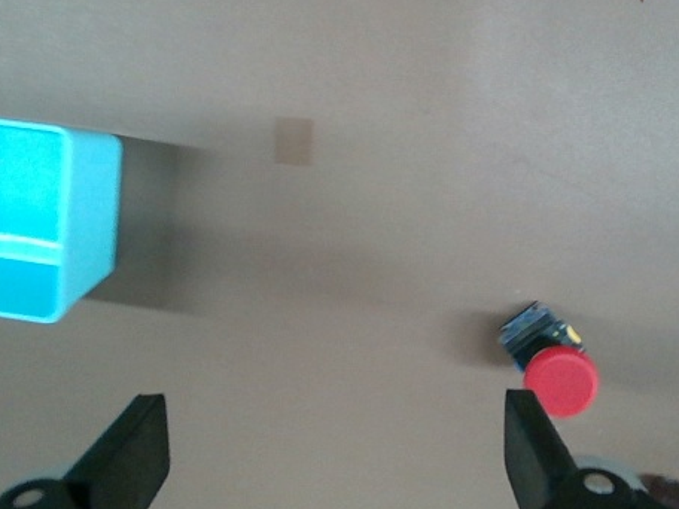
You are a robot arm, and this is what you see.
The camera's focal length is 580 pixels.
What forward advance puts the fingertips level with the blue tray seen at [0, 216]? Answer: ~0.217 metres.
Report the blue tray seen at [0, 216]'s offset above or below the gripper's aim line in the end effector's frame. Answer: Up: 0.024 metres.
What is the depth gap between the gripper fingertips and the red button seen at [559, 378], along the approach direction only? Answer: ~0.129 metres.
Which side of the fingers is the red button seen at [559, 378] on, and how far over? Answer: Right: 0.105 metres.
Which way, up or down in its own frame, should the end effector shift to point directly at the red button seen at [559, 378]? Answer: Down.
